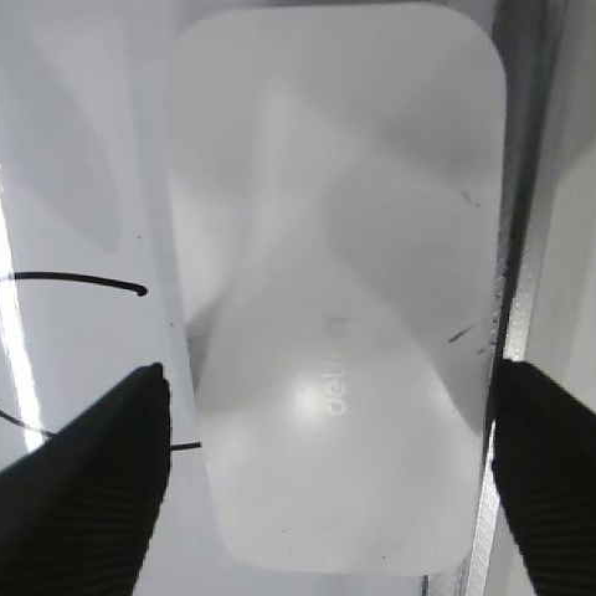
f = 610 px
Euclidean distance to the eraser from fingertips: 1.1 in.
